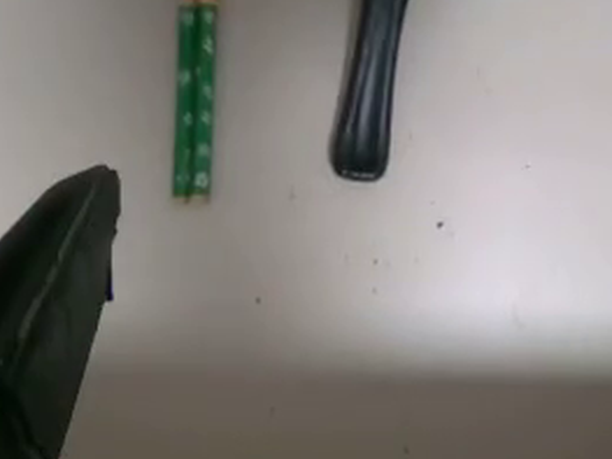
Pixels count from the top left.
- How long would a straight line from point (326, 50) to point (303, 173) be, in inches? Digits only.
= 1.9
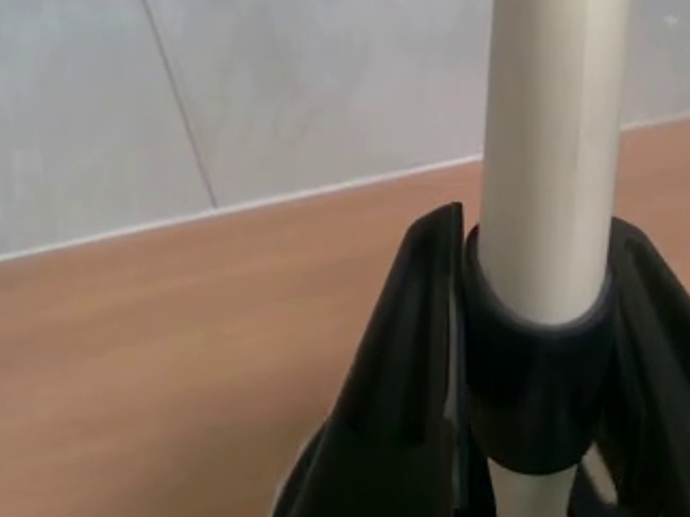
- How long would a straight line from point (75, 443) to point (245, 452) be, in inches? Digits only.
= 4.1
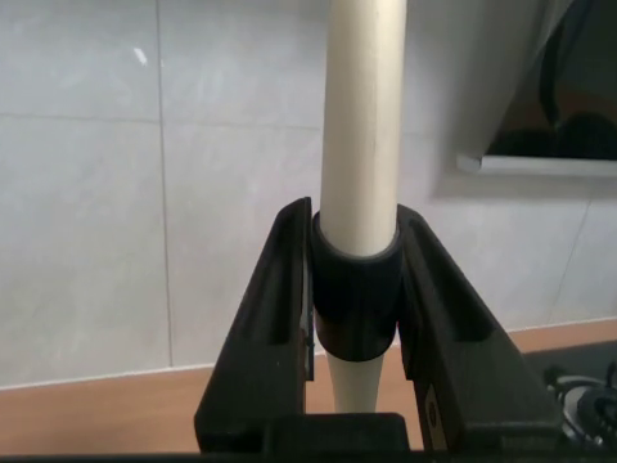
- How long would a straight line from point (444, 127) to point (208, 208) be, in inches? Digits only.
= 15.8
